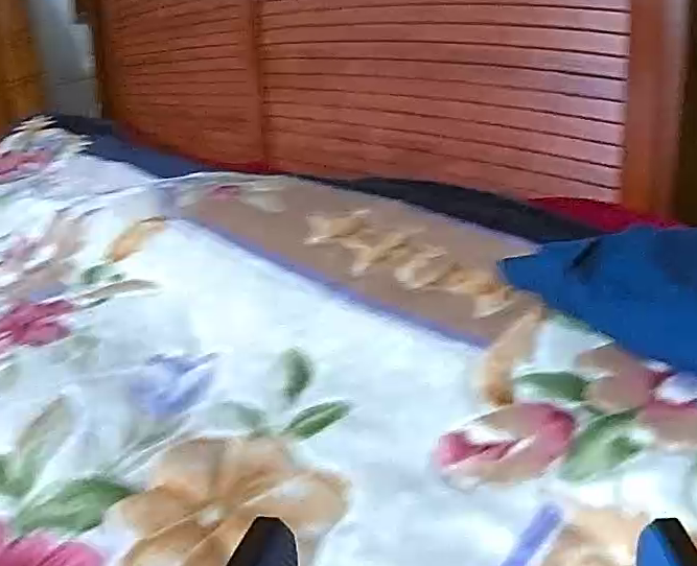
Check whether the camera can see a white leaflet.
No
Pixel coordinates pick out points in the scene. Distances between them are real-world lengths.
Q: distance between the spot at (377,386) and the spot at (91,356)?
About 30 cm
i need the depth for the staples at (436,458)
No staples in view
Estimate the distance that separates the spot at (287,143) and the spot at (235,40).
About 22 cm
